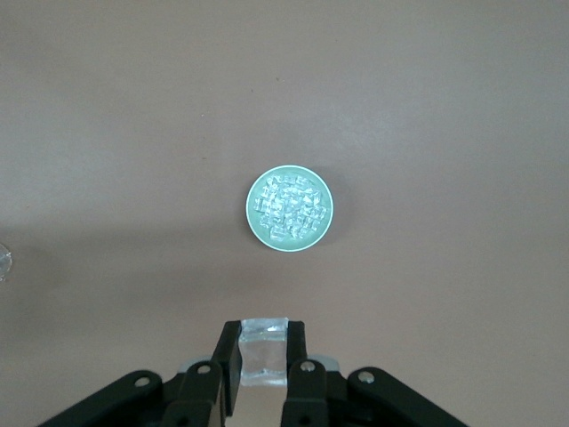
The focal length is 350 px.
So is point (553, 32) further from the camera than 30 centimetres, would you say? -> Yep.
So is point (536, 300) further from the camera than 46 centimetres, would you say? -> Yep.
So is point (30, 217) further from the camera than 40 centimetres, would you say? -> Yep.
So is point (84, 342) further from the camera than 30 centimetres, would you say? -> Yep.
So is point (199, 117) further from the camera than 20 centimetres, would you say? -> Yep.
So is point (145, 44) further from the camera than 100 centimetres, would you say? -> Nope.
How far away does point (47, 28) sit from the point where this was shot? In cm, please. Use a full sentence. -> The z-distance from the camera to point (47, 28) is 55.2 centimetres.
